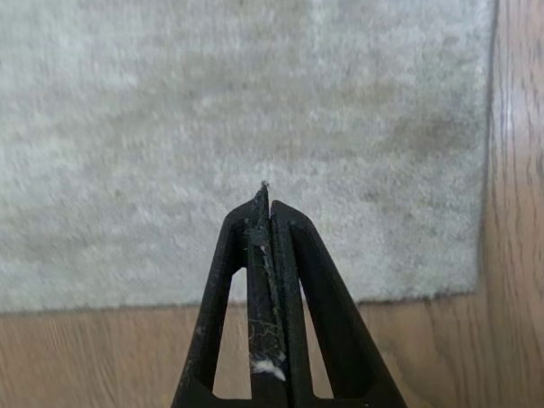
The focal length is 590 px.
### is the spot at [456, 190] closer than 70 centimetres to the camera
Yes.

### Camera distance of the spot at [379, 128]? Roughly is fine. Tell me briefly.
About 53 centimetres.

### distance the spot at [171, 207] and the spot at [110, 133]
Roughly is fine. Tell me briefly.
9 centimetres

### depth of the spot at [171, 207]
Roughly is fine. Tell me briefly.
It's about 54 centimetres away.

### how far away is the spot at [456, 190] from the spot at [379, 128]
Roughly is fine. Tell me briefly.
Roughly 9 centimetres.

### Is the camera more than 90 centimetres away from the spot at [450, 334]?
No.

